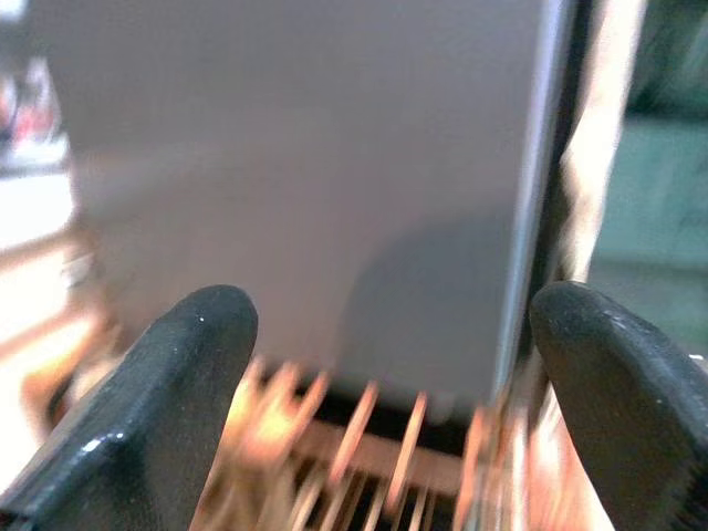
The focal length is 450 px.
> please estimate depth for pixel (364,314)
(in millimetres) Answer in a sentence.
Pixel (364,314) lies at roughly 361 millimeters from the camera.
> How far apart, point to point, are pixel (470,195) and pixel (556,253)? (in millimetres) Answer in a sentence.
The distance from pixel (470,195) to pixel (556,253) is 66 millimeters.
> For this image, is pixel (556,253) less than 100 millimeters away from the camera?
no
> Is pixel (346,324) further back in the scene than pixel (518,124)?
yes
> What depth does the camera see pixel (326,262) at? (in millimetres) Answer in a sentence.
The camera is separated from pixel (326,262) by 352 millimeters.
